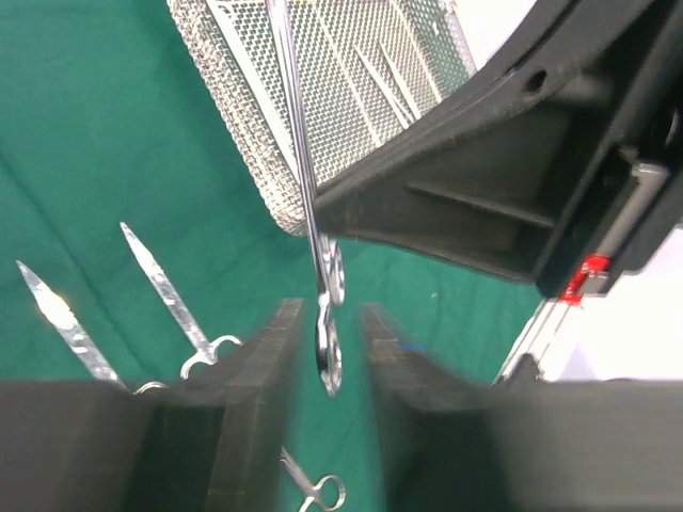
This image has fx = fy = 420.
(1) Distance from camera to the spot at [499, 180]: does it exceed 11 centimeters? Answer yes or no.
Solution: Yes
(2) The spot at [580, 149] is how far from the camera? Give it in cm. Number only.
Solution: 12.3
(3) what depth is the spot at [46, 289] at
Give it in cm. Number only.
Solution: 25.8
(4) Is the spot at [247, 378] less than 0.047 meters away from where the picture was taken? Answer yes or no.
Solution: No
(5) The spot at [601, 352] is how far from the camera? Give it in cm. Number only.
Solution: 71.1
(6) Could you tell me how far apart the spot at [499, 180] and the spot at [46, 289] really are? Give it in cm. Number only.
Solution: 26.7
